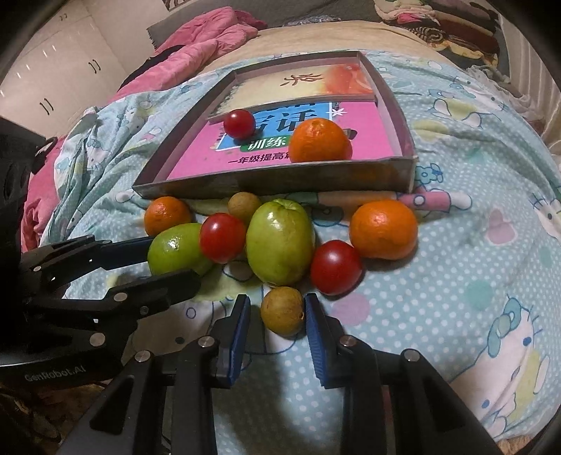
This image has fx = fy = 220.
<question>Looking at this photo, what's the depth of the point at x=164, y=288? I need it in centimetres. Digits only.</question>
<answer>10.0</answer>
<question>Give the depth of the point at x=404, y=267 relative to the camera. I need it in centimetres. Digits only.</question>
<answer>10.2</answer>
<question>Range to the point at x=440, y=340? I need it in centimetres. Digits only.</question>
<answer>7.6</answer>
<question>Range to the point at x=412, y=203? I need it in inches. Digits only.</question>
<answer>4.0</answer>
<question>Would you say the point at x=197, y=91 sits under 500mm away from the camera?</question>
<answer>yes</answer>
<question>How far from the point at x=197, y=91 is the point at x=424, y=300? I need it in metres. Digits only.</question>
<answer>0.486</answer>
